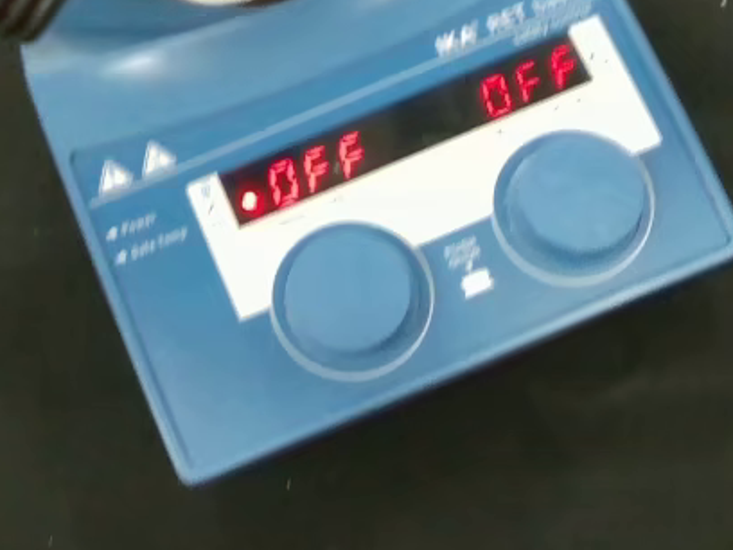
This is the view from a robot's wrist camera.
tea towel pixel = tea towel not found
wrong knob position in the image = (353,299)
